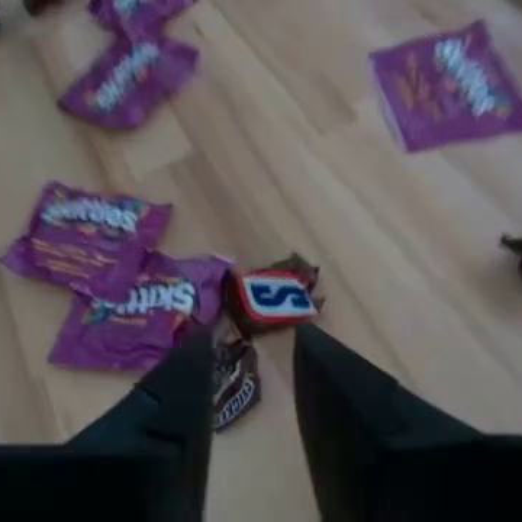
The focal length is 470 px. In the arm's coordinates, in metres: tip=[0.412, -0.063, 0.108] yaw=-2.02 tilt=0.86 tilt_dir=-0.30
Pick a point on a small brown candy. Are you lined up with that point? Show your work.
Small brown candy: pixel (232, 383)
Spot straight below the gripper: (265, 426)
Gap right in the picture ~ -0.011 m
Gap up in the picture ~ 0.014 m
Picture right, in the arm's axes = (cos(yaw), sin(yaw)) = (cos(-2.02), sin(-2.02)) = (-0.434, -0.901)
Picture up, in the arm's axes = (-sin(yaw), cos(yaw)) = (0.901, -0.434)
Move = gap right * picture right + gap up * picture up = -0.011 * (-0.434, -0.901) + 0.014 * (0.901, -0.434) = (0.017, 0.004) m
Goal = tip + move = (0.412, -0.063) + (0.017, 0.004) = (0.429, -0.059) m
Length of the move = sqrt(0.017**2 + 0.004**2) = 0.017 m
Lined up (within 0.02 m)? 0.017 < 0.02, so yes
